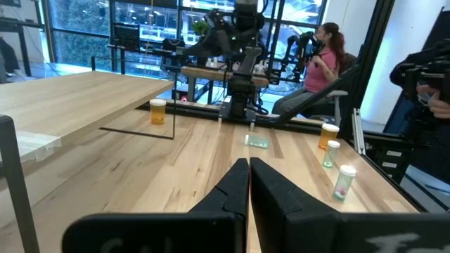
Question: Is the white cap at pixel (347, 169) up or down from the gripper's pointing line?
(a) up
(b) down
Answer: b

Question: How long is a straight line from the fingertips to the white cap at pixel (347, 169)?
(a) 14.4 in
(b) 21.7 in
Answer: a

